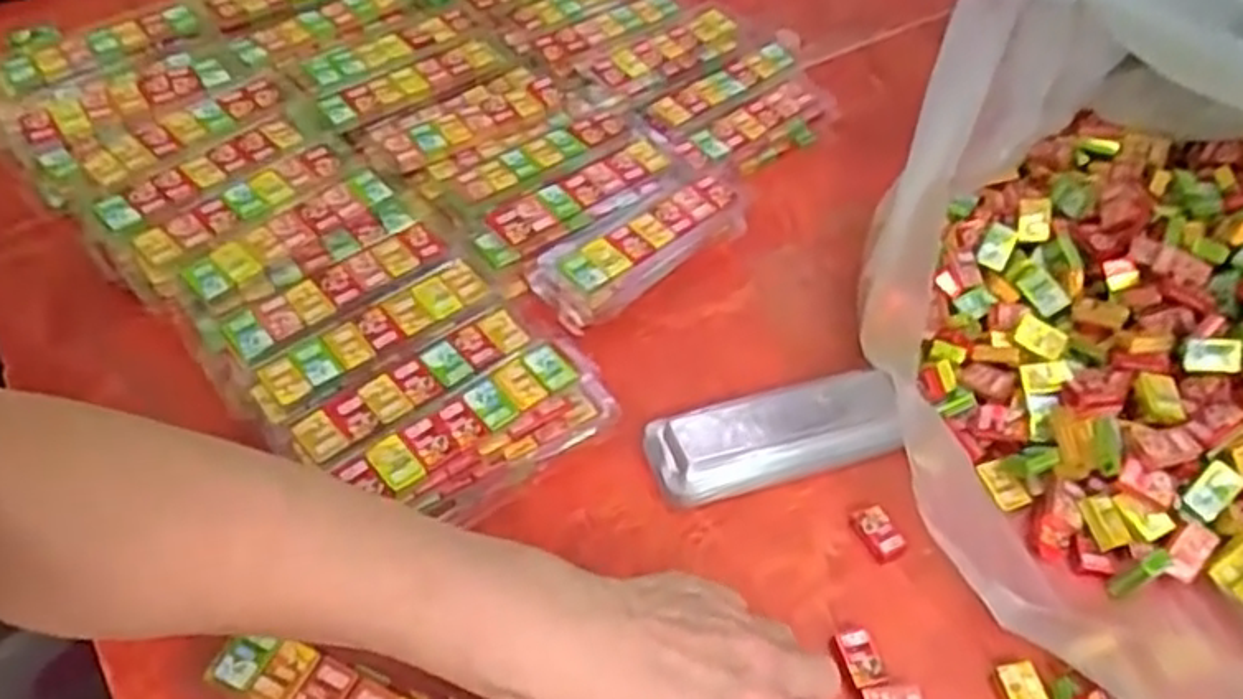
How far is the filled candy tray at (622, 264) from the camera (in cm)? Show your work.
Edges: (545, 303), (739, 191)
Actual size ~ 12.8 cm
Size in pixels = sqrt((739 - 545)**2 + (303 - 191)**2) = 224 px
Focal length ~ 930 px
Distance = focal length * actual size / size in pixels = 930 * 12.8 / 224 = 53.1 cm
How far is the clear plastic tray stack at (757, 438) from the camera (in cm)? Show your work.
Edges: (650, 466), (896, 406)
Actual size ~ 12.9 cm
Size in pixels = sqrt((896 - 650)**2 + (466 - 406)**2) = 253 px
Distance = focal length * actual size / size in pixels = 930 * 12.9 / 253 = 47.4 cm
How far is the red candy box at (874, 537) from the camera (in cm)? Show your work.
Edges: (860, 507), (896, 558)
Actual size ~ 3.0 cm
Size in pixels = sqrt((896 - 860)**2 + (558 - 507)**2) = 62 px
Distance = focal length * actual size / size in pixels = 930 * 3.0 / 62 = 45.0 cm
